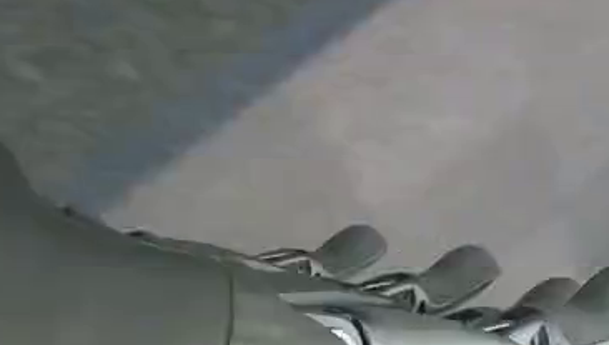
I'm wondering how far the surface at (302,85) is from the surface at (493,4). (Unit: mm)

Roughly 446 mm.

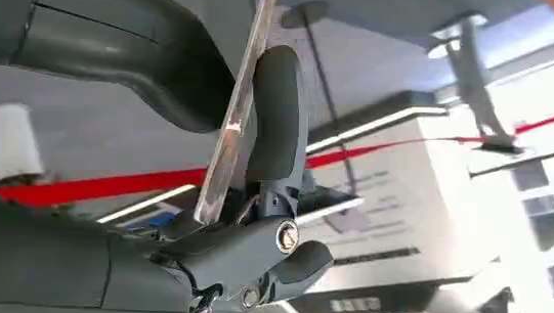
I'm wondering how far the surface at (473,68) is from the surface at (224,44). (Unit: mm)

Roughly 2676 mm.

